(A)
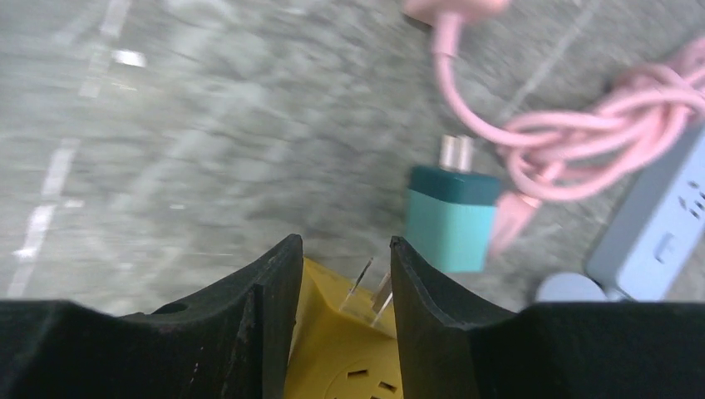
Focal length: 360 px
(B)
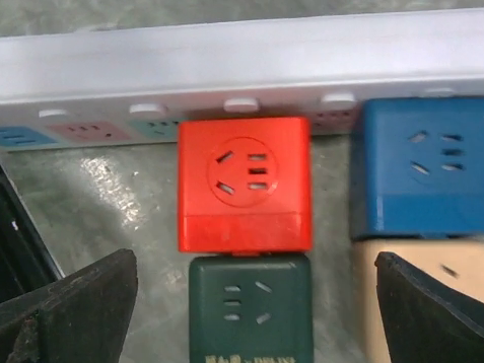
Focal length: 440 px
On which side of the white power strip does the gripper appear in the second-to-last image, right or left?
Left.
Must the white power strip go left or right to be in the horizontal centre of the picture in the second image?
Right.
